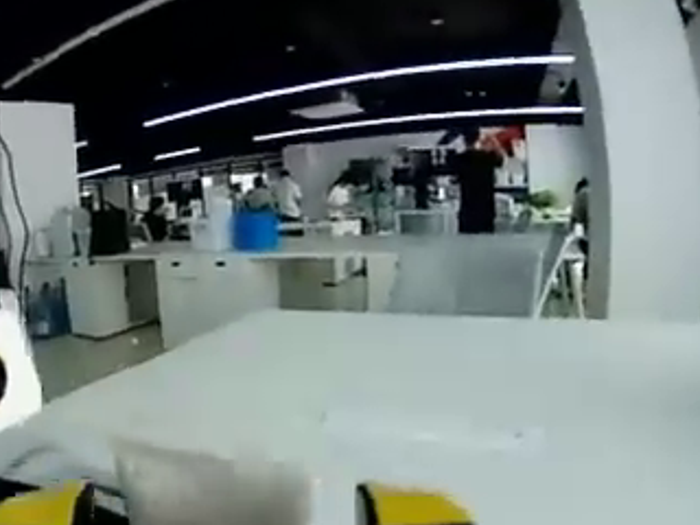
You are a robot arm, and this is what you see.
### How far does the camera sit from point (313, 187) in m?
5.30 m

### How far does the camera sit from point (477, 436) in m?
0.53 m

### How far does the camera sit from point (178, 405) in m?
0.64 m

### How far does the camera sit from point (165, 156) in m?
5.07 m

